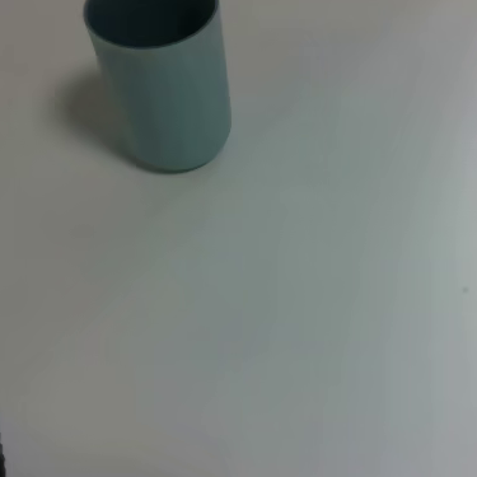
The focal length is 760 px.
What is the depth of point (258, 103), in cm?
49.1
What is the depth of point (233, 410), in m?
0.36
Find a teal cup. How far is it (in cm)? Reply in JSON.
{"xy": [153, 15], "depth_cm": 43.0}
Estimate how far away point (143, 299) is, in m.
0.40
